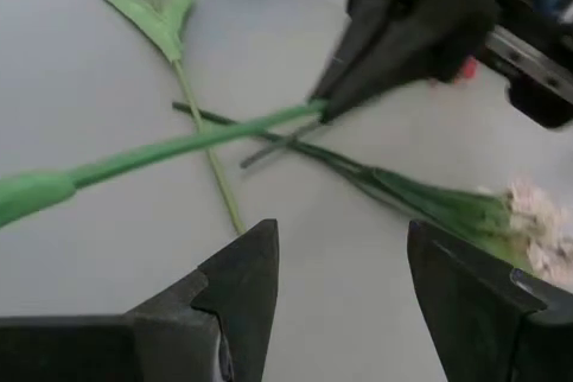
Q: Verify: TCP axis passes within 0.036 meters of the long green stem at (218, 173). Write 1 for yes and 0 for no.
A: 0
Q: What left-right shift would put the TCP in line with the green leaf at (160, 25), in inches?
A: Left: 4.8 inches
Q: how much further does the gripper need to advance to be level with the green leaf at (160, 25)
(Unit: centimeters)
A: 21.2 centimeters
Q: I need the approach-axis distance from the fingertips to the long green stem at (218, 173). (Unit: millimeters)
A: 115 millimeters
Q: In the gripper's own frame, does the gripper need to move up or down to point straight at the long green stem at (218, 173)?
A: Down
